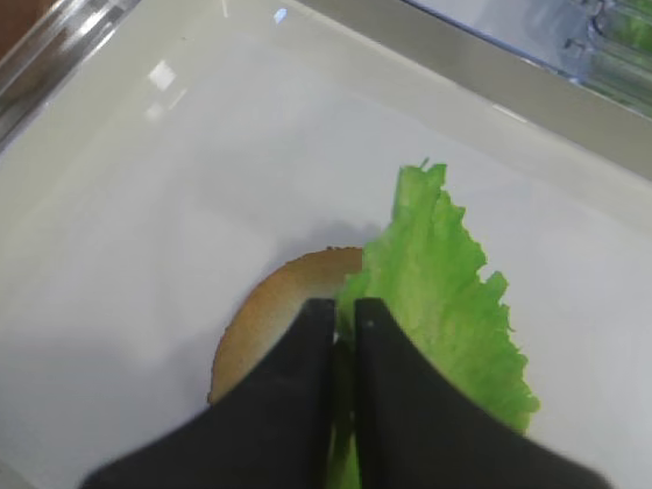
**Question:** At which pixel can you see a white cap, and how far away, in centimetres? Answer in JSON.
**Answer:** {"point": null, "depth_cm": null}

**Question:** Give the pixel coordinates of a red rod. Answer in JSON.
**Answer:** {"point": null}

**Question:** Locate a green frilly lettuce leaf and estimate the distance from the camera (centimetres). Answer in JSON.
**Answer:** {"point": [443, 300], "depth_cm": 14.5}

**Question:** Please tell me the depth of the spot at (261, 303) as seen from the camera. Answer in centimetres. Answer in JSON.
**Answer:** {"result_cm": 20.8}

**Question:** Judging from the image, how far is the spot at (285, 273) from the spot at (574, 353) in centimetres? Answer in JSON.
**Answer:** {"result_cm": 10.9}

